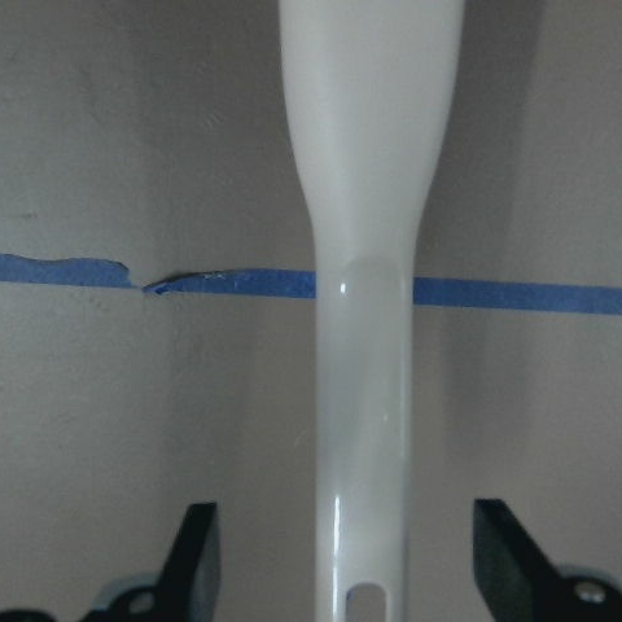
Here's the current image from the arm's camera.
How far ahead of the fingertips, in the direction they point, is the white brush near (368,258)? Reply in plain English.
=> Around 2.1cm forward.
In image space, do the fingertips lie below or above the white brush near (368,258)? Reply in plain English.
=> In the image, the fingertips are below the white brush near (368,258).
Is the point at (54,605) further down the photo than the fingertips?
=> Yes.
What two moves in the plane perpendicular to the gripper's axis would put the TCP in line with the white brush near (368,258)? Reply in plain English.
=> Move the gripper 0.8cm right and 7.2cm up.
